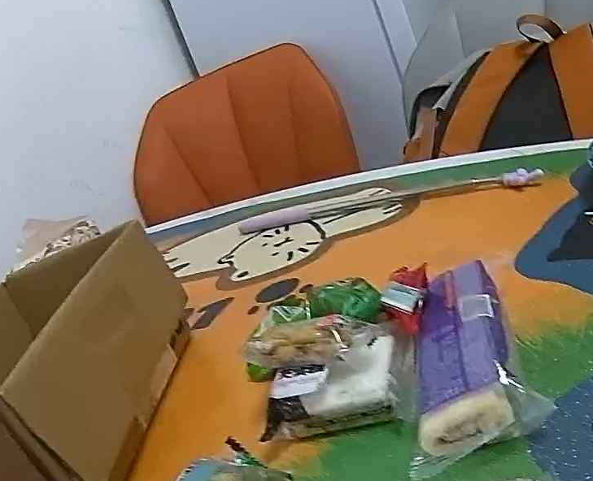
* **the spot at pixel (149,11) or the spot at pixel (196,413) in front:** The spot at pixel (196,413)
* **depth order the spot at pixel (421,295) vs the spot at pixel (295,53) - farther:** The spot at pixel (295,53)
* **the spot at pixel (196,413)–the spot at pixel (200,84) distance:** 1.10m
